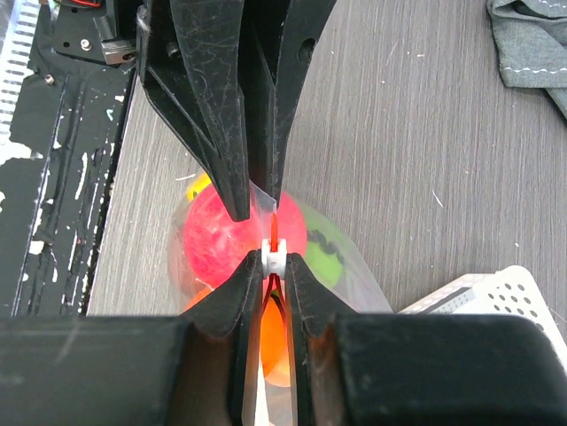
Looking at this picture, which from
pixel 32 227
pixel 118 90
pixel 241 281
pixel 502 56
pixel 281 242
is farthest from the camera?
pixel 502 56

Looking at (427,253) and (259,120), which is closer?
(259,120)

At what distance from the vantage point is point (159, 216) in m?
0.371

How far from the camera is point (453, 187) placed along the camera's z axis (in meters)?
0.432

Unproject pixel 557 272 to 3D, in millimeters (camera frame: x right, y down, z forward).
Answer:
(360, 71, 445)

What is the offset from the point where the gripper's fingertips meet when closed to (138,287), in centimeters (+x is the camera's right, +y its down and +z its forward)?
(-14.3, 5.5, 21.0)

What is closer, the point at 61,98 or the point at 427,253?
the point at 61,98

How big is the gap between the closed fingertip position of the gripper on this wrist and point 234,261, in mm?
61

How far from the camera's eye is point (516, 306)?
14.56 inches

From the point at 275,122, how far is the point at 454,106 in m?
0.393

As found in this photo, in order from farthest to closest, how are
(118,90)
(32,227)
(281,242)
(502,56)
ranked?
1. (502,56)
2. (118,90)
3. (32,227)
4. (281,242)

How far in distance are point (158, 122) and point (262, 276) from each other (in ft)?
1.010

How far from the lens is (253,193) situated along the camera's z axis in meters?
0.177

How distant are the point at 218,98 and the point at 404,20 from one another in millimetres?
428

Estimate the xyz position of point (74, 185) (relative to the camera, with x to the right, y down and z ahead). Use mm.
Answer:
(-212, -33, 359)

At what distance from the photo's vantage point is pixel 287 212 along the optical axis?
219 millimetres

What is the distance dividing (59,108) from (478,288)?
462 millimetres

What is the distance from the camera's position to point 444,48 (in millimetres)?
452

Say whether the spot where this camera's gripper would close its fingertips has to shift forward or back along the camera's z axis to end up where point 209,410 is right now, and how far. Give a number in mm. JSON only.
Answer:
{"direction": "back", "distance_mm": 93}

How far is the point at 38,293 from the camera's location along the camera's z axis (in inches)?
13.47

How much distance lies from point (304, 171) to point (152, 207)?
0.172 metres

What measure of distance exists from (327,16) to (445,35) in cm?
42.3

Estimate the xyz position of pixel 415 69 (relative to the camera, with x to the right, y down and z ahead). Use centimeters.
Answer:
(17.5, -18.8, 44.1)

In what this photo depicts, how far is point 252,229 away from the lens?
7.87 inches

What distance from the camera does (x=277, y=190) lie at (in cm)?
16.7

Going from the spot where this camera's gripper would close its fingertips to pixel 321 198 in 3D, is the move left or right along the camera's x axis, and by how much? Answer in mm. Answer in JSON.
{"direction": "right", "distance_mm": 51}
